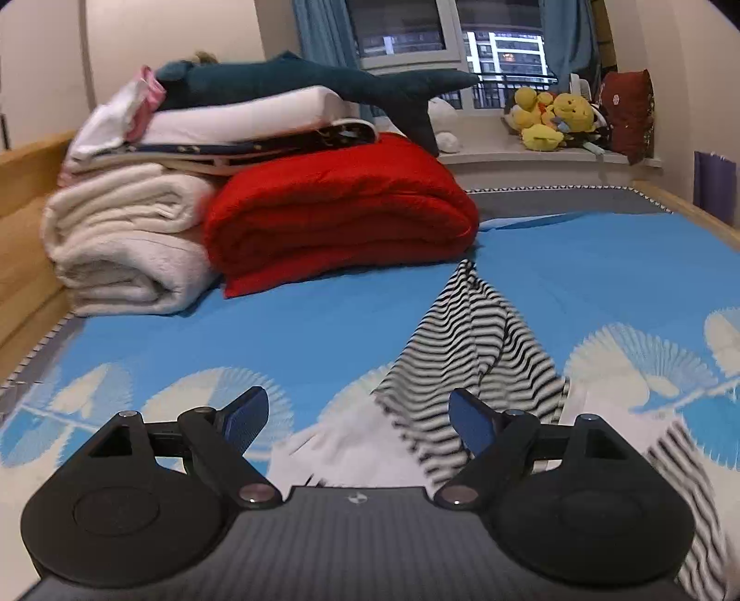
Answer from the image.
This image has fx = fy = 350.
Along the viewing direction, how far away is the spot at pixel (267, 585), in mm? It's 37 millimetres away.
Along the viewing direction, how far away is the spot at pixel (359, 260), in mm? It's 709 millimetres away.
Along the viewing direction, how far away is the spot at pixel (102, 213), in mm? It's 675 millimetres away.
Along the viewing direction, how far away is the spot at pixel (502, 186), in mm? It's 1061 millimetres away.
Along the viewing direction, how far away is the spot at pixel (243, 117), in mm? It's 638 millimetres away.
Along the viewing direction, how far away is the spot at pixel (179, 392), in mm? It's 489 millimetres away.
